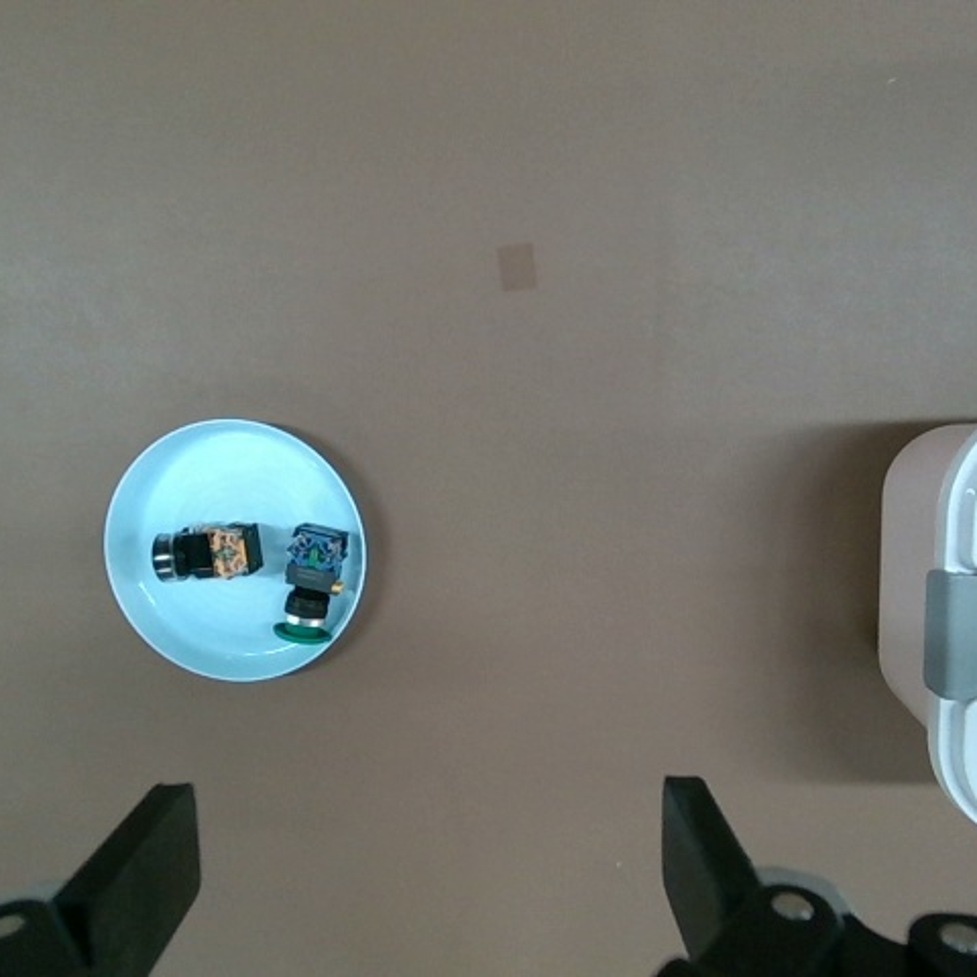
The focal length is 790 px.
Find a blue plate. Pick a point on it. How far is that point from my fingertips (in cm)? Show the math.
Where the fingertips would meet: at (435, 795), depth ~ 16.4 cm
Blue plate: at (214, 469), depth ~ 55.4 cm
Ahead = object depth - fingertip depth = 55.4 - 16.4 = 39.0 cm
Right of the fingertips ~ -18.0 cm
Down from the fingertips ~ -8.2 cm
Straight-line distance = sqrt(ahead**2 + right**2 + down**2) = sqrt(39.0**2 + (-18.0)**2 + (-8.2)**2) = 43.7 cm
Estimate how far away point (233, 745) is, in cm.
58.3
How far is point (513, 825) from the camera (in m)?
0.578
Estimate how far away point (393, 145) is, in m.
0.522
